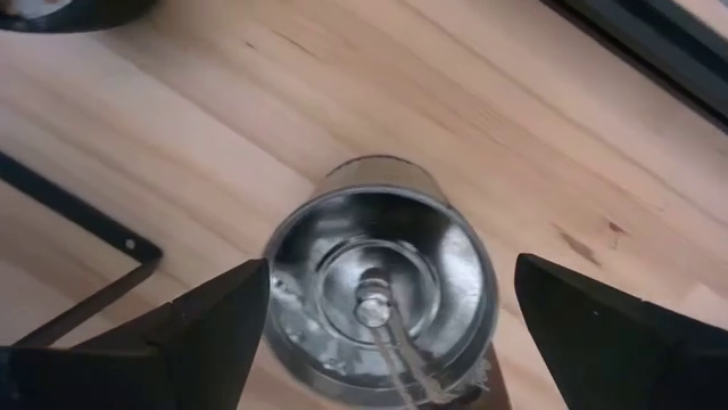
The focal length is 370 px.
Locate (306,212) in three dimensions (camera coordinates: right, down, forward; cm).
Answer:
(-1.7, 0.2, 11.4)

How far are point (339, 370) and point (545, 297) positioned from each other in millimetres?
71

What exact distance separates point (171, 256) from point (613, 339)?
215 millimetres

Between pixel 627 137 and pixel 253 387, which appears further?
pixel 253 387

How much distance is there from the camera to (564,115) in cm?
18.4

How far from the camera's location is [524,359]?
0.216 meters

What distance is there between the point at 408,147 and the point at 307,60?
0.222 feet

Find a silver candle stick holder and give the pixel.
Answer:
(381, 298)

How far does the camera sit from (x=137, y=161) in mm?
203

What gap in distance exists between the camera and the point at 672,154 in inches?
7.34

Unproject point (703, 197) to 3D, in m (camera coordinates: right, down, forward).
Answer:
(0.180, -0.005, 0.191)

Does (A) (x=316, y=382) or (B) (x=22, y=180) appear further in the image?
(B) (x=22, y=180)

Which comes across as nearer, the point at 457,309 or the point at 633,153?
the point at 457,309

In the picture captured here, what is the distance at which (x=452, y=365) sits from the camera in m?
0.124

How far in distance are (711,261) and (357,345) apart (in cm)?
21.0

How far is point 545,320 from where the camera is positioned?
3.53 inches

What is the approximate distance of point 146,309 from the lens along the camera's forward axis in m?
0.224

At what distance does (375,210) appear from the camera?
4.49 inches
